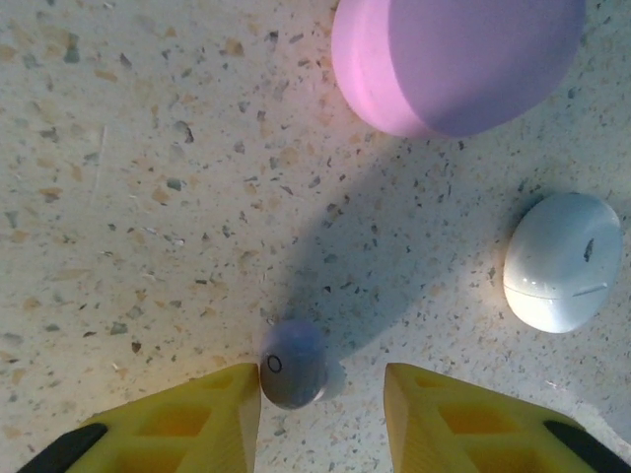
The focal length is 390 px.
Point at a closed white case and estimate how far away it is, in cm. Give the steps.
Position in the image: (562, 260)
Opposite edges: (537, 328), (586, 194)
Apparent span = sqrt((586 - 537)^2 + (328 - 194)^2) = 143 px
Real span ≈ 4.7 cm
Depth = focal length * real span / apparent span = 390 * 4.7 / 143 = 12.8 cm
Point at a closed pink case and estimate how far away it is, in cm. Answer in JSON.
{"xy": [454, 59], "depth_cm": 7.2}
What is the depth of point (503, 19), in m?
0.075
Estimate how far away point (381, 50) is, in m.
0.068
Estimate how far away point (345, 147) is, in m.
0.094
